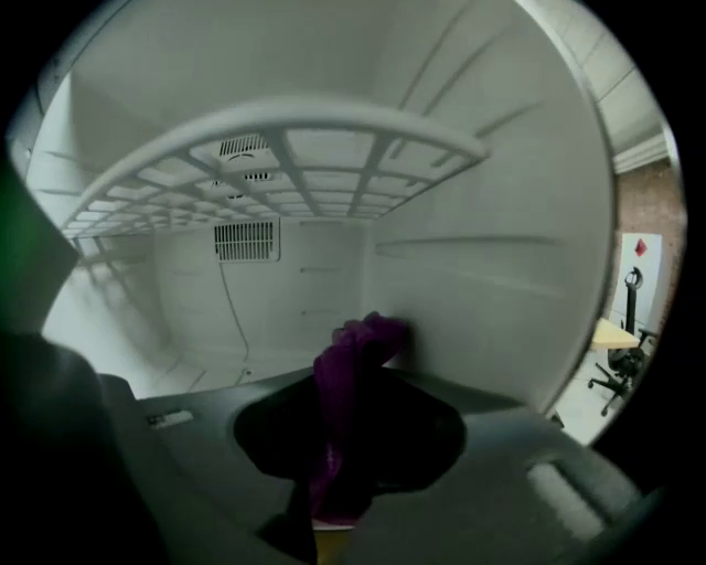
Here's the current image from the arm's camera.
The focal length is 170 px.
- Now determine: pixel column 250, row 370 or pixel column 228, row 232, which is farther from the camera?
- Pixel column 250, row 370.
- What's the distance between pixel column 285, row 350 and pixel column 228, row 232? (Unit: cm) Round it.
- 18 cm.
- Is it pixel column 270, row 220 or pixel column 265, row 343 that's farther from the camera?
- Pixel column 265, row 343.
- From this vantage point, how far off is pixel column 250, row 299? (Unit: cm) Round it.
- 20 cm.
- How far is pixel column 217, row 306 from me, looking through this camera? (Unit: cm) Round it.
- 20 cm.
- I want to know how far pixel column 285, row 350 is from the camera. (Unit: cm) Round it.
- 22 cm.
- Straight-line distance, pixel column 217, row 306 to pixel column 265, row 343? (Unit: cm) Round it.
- 9 cm.
